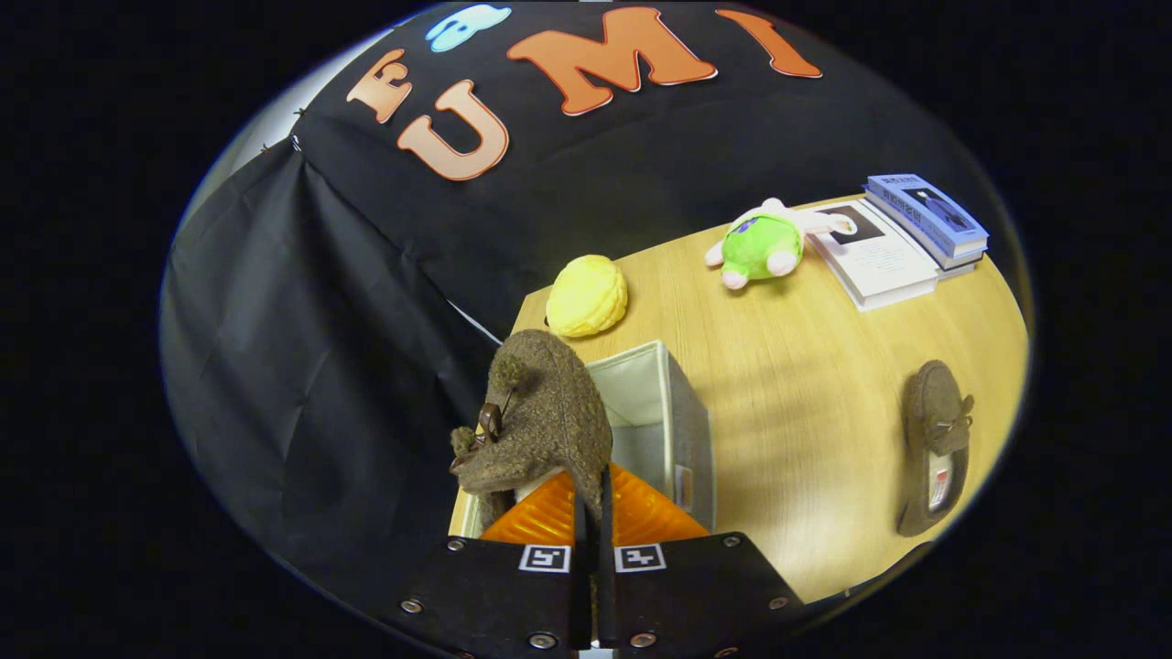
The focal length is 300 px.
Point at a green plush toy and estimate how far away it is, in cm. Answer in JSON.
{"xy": [758, 250], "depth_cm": 35.4}
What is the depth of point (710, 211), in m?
0.60
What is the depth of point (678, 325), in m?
0.48
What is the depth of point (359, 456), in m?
0.61
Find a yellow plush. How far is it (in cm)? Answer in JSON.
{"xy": [588, 296], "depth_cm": 49.6}
